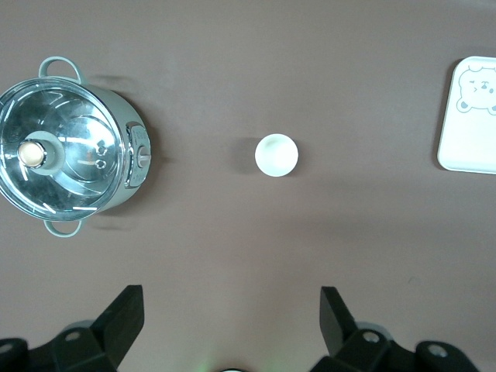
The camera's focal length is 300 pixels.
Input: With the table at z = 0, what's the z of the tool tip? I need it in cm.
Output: 47.9
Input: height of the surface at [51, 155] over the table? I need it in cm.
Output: 17.8
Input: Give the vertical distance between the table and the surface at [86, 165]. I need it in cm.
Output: 6.3
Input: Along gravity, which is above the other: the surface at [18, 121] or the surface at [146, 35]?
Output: surface at [18, 121]
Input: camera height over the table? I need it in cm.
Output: 63.0
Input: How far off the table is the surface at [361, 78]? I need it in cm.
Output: 0.0
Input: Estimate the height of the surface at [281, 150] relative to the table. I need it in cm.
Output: 7.0
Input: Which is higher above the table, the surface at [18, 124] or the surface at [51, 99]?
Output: surface at [18, 124]
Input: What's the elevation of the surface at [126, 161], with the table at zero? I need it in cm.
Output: 12.3
